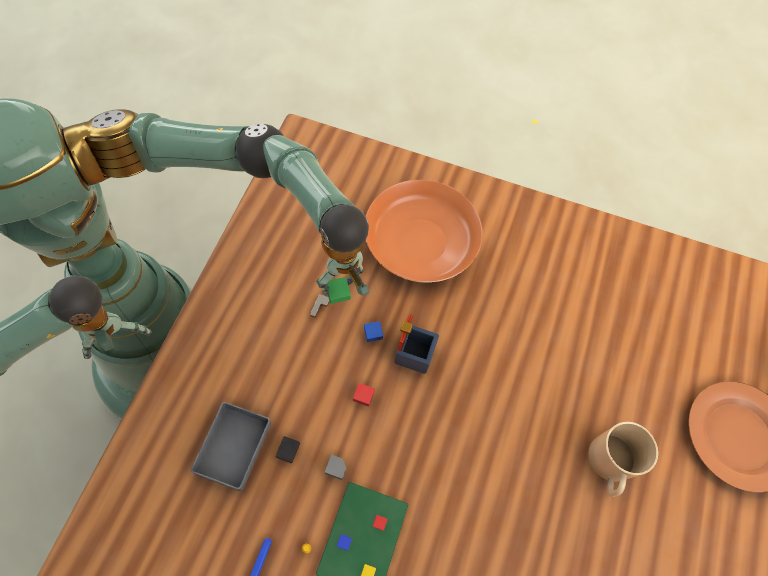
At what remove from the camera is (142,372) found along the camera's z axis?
1.627 m

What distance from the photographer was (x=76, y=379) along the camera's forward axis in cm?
204.5

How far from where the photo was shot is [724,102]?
8.981ft

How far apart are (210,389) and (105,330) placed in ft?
1.096

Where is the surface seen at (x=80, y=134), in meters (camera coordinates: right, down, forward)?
(-0.501, -0.253, 1.014)

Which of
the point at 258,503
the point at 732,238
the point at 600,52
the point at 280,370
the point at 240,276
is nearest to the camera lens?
the point at 258,503

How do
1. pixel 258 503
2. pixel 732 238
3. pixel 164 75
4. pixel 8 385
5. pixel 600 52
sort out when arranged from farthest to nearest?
1. pixel 600 52
2. pixel 164 75
3. pixel 732 238
4. pixel 8 385
5. pixel 258 503

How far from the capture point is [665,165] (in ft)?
8.422

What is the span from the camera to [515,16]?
2.900m

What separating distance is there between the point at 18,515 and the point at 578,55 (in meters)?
2.822

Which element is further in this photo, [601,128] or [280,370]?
[601,128]

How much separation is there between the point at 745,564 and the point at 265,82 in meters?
2.366

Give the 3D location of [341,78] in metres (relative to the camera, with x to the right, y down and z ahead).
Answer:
(-0.185, -0.912, 2.675)

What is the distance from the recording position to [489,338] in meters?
1.305

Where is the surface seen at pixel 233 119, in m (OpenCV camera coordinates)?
(-0.624, -0.699, 2.547)

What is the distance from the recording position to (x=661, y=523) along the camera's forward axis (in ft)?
3.814

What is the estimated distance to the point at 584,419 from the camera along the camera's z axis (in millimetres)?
1241

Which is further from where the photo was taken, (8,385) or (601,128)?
(601,128)

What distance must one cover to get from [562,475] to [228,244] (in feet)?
2.789

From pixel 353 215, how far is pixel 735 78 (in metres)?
2.710

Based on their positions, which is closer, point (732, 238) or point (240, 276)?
point (240, 276)

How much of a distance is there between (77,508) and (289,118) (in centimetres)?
97.5

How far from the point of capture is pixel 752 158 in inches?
102.71
